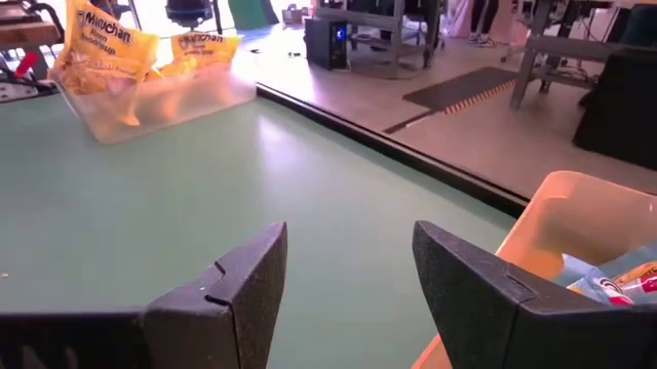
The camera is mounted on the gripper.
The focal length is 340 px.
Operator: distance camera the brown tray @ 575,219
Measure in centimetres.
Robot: 23.8 cm
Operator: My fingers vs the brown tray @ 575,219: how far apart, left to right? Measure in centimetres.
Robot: right: 16.5 cm
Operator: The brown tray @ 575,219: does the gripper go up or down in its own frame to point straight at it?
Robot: down
